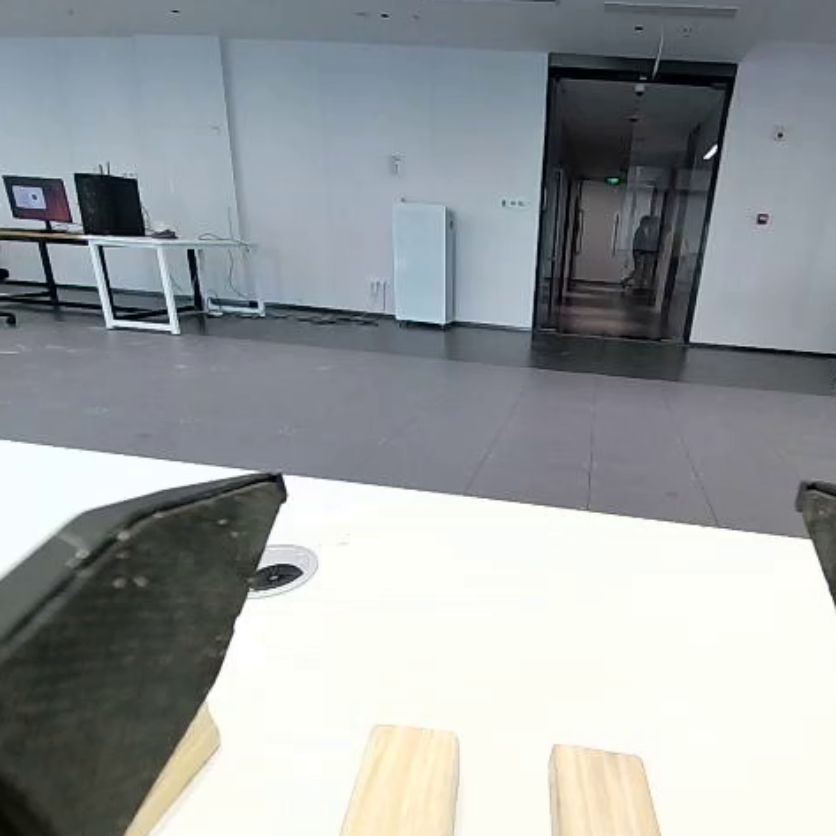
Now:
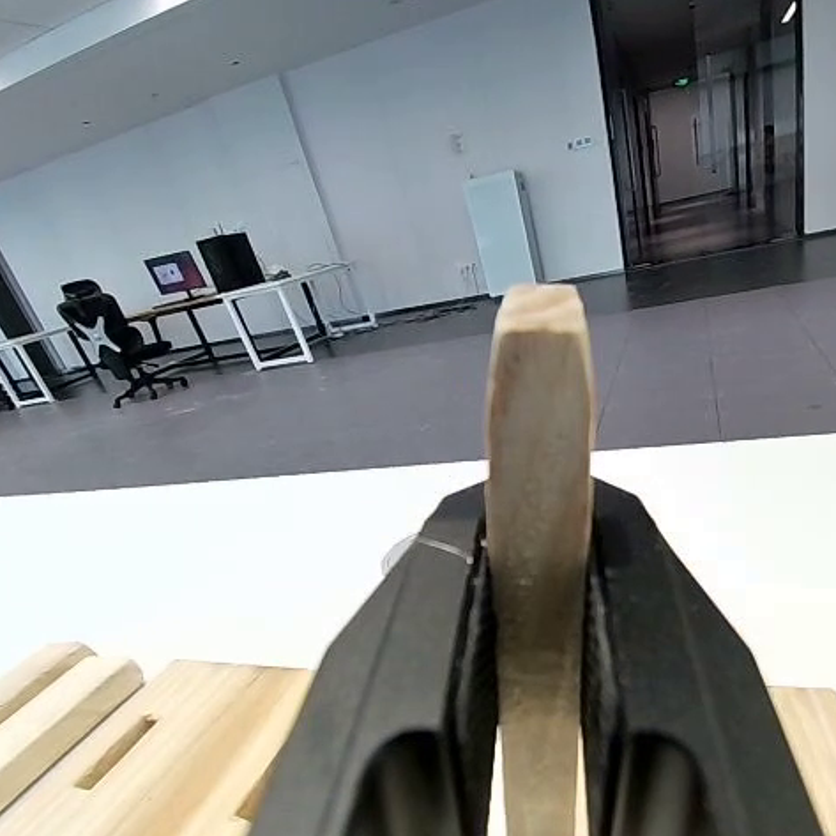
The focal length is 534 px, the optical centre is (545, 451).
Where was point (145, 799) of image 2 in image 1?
out of view
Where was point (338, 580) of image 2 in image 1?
hidden
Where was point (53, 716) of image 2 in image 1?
out of view
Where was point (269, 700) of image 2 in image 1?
hidden
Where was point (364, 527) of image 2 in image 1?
hidden
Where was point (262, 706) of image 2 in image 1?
hidden
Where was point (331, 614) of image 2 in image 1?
hidden
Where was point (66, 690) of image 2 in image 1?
out of view
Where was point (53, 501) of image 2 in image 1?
out of view
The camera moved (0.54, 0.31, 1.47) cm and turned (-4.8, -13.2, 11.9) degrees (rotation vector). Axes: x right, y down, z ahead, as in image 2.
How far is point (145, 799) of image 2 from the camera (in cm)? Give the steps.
Same point in image 1: out of view, so can't triangulate
Depth ≈ 20.0 cm
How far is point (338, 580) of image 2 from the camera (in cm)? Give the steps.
Same point in image 1: hidden, so can't triangulate
Depth ≈ 35.5 cm
